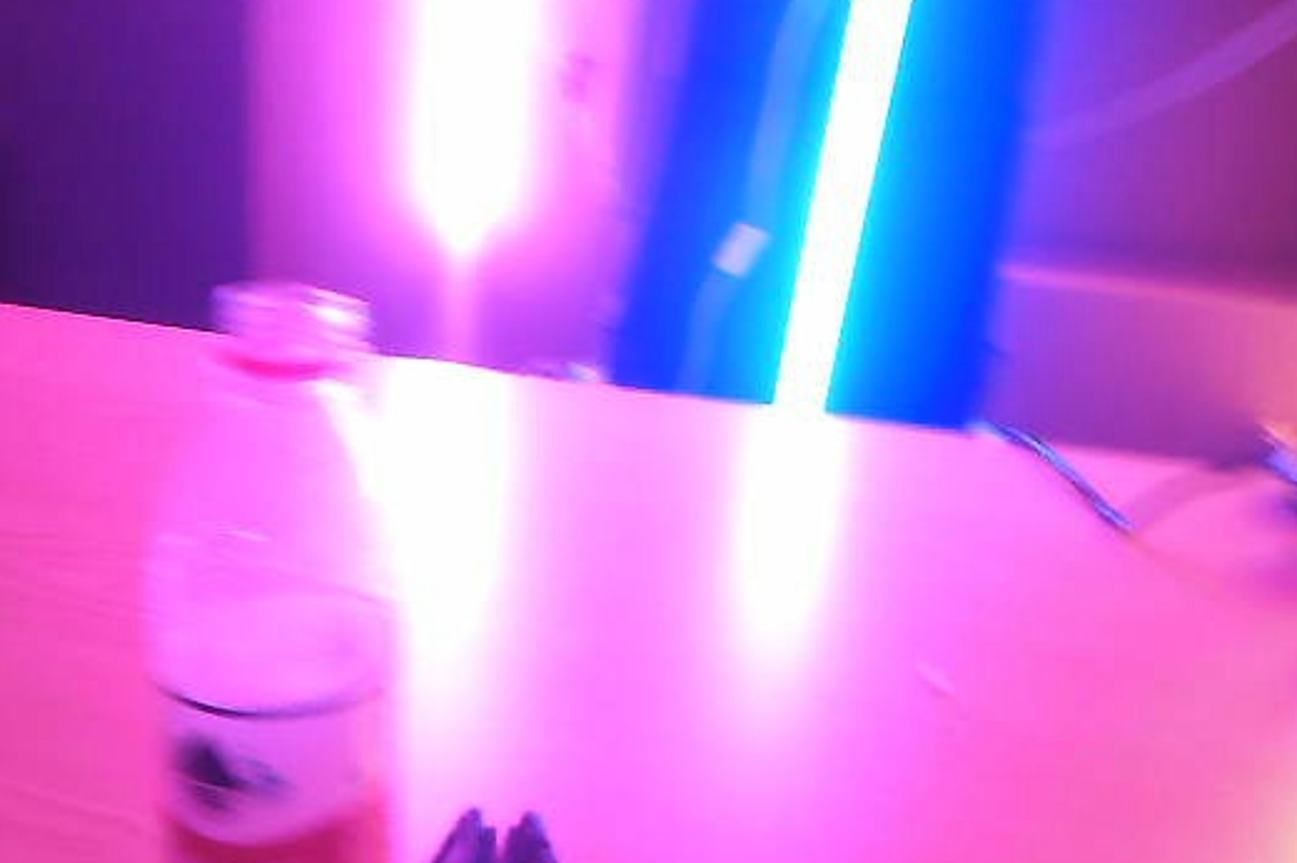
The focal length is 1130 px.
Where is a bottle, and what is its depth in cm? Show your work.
Position in the image: (265, 564)
Endpoints: (153, 650), (390, 650)
Size in pixels = 390 - 153 = 237 px
Actual size: about 6.1 cm
Depth = focal length * actual size / size in pixels = 1130 * 6.1 / 237 = 29.1 cm
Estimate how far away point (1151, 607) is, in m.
0.659
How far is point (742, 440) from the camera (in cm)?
87.0
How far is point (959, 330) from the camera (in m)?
1.369
